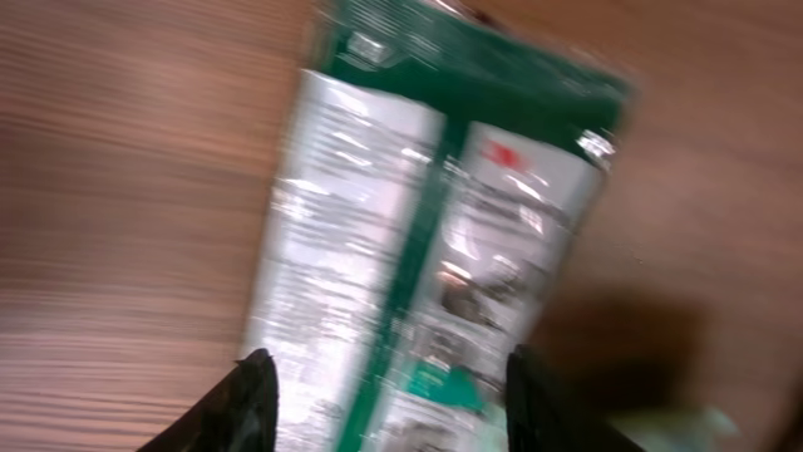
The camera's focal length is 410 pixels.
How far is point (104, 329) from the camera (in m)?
0.184
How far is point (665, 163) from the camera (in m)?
0.203
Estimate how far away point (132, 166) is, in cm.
16.7
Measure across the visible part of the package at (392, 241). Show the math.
Actual size ~ 14.5 cm
Edges: (272, 195), (544, 300)
Size in the image = sqrt((544 - 272)**2 + (300 - 195)**2) = 292 px
